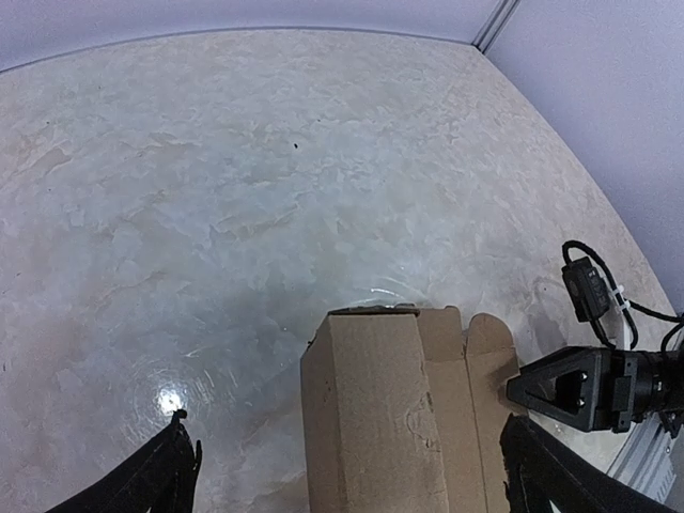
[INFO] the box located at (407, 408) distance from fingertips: 0.09 metres
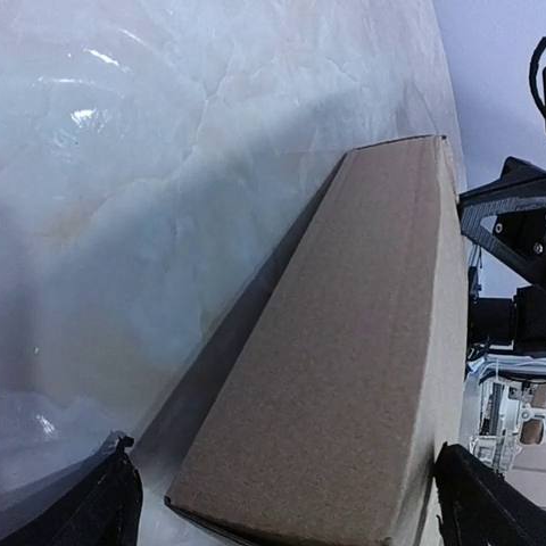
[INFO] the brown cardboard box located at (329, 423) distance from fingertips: 0.02 metres
